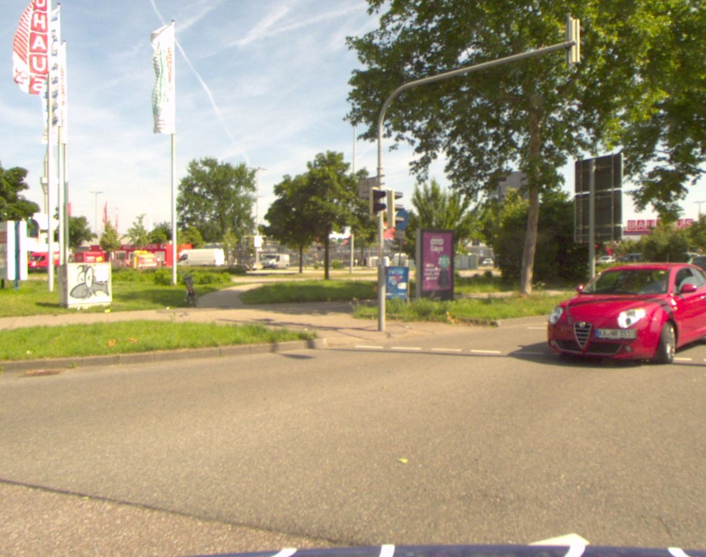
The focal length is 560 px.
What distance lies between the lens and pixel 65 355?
363 inches

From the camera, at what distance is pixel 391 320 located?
1350 centimetres

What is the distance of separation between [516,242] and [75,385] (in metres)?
24.0

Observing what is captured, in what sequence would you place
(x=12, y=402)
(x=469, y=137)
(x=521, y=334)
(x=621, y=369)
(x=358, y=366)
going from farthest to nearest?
(x=469, y=137) > (x=521, y=334) > (x=358, y=366) > (x=621, y=369) > (x=12, y=402)

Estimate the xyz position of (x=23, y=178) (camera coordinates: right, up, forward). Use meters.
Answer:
(-20.47, 6.27, 36.53)

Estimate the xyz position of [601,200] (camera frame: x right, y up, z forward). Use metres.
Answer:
(8.52, 2.67, 18.52)

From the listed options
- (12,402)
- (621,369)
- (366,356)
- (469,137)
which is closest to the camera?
(12,402)

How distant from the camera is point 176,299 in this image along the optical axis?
19.6 m

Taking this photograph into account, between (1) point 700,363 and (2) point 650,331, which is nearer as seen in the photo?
(2) point 650,331

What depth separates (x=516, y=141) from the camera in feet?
62.7

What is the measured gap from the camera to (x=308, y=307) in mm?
18005

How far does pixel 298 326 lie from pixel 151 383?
5.86 meters

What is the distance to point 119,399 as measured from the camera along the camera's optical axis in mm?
7099

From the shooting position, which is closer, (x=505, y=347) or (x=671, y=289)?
(x=671, y=289)

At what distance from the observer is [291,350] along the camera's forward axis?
1003cm

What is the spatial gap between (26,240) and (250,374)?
1508cm

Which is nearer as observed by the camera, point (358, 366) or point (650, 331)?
point (650, 331)

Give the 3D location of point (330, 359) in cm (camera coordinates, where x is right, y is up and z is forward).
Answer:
(-34, -141, 977)

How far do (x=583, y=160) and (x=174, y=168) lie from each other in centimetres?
1725

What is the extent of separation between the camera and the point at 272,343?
33.3ft

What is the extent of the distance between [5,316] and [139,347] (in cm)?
766

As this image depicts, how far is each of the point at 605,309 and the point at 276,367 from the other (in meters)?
5.20

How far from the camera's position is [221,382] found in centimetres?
798
